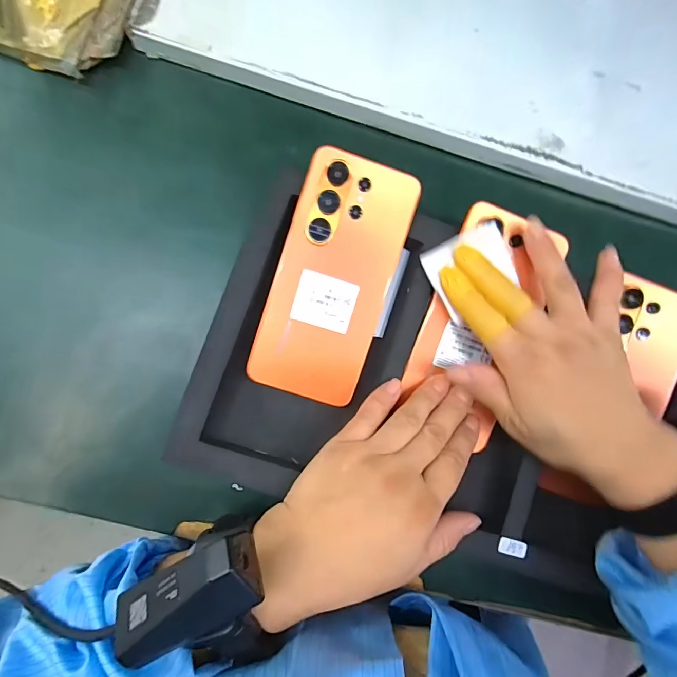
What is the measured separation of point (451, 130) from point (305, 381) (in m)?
0.223

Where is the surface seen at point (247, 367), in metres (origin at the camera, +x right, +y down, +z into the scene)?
(-0.063, 0.020, 0.271)

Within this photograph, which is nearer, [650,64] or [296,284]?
[296,284]

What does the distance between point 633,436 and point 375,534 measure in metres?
0.163

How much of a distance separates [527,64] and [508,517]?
1.168 ft

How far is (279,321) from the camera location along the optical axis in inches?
10.70

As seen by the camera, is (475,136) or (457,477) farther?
(475,136)

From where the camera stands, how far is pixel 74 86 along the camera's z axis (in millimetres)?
295

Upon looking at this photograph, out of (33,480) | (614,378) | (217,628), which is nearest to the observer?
(217,628)

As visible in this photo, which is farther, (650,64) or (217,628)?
(650,64)

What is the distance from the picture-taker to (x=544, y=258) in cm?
26.1

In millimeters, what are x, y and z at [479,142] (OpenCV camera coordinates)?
(110, -153, 306)

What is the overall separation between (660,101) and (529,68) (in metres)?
0.115

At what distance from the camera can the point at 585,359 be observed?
0.242m

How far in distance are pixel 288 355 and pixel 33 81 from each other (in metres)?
0.283

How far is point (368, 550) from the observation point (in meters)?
0.221

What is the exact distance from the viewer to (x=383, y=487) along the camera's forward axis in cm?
22.8

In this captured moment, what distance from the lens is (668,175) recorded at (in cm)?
32.2

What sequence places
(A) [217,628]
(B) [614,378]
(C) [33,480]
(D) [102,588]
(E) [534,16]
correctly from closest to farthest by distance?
1. (A) [217,628]
2. (D) [102,588]
3. (B) [614,378]
4. (C) [33,480]
5. (E) [534,16]

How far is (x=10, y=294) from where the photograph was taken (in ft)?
0.956

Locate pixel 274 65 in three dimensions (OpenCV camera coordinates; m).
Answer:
(-0.048, -0.205, 0.295)

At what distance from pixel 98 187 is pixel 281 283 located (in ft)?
0.564

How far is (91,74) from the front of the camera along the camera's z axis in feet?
0.965
